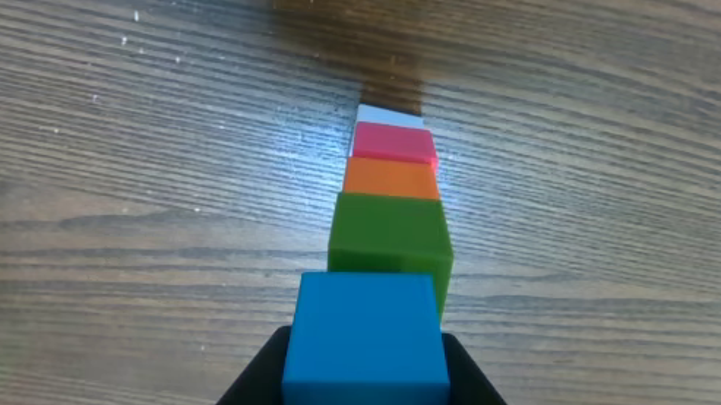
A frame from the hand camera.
Find out if point x=341, y=258 is farther than 50 mm from the camera
Answer yes or no. yes
What's the front-to-back distance from point x=380, y=157 to point x=705, y=190, relative to the camera? No need to be exact. 60 mm farther.
What's the distance from my viewpoint to point x=177, y=37? No need to be exact. The depth is 182 mm.
Along the viewing direction, how far away is point x=274, y=288? No need to be exact. It's 234 mm away.
Which of point x=454, y=291 or point x=123, y=108 is the shorter distance from the camera? Point x=123, y=108 is nearer the lens.
